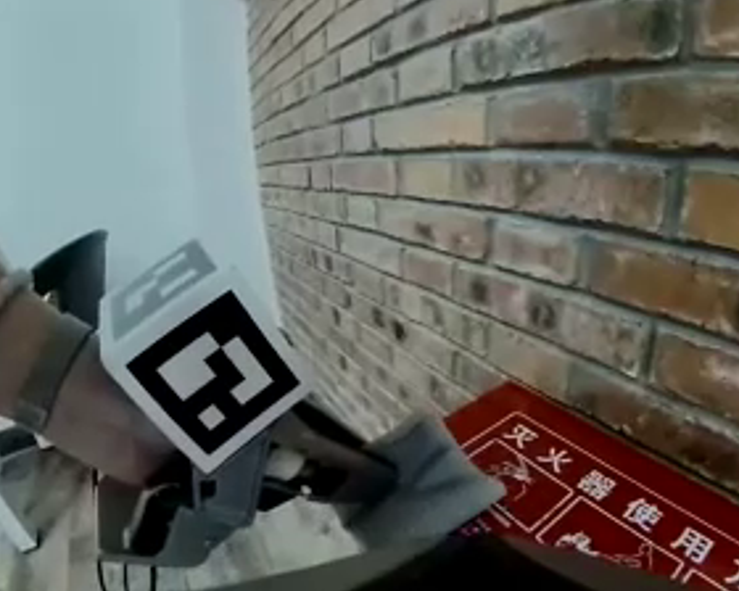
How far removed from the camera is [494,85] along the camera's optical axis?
1.143 feet

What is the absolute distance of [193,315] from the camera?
0.16 meters

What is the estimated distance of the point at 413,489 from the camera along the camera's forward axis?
0.26 metres

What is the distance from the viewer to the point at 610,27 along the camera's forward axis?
23.1 centimetres

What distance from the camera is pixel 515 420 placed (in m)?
0.31

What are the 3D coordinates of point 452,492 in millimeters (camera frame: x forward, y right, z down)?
(250, 53, 136)

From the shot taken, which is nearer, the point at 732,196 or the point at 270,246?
the point at 732,196

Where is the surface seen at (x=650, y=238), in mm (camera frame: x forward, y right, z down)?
(238, 197, -46)

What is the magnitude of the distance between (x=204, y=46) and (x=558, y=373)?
1.38m

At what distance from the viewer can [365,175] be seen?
62.0 centimetres

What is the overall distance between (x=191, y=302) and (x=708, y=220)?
0.29m

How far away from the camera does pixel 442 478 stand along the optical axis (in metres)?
0.26

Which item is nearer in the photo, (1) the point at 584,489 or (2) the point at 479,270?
(1) the point at 584,489

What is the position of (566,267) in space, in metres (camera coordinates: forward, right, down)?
(0.314, 0.166, -0.027)

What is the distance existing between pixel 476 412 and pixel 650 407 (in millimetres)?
153

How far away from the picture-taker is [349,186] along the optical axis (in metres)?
0.68

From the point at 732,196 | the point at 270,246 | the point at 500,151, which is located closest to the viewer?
the point at 732,196

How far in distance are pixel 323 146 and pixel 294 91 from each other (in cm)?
20.3

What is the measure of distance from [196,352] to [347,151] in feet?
1.86

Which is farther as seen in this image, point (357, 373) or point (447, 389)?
point (357, 373)

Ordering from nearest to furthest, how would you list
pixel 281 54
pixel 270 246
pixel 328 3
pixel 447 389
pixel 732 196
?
pixel 732 196 < pixel 447 389 < pixel 328 3 < pixel 281 54 < pixel 270 246

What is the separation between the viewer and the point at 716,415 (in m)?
0.20

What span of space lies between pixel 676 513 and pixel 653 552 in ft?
0.12
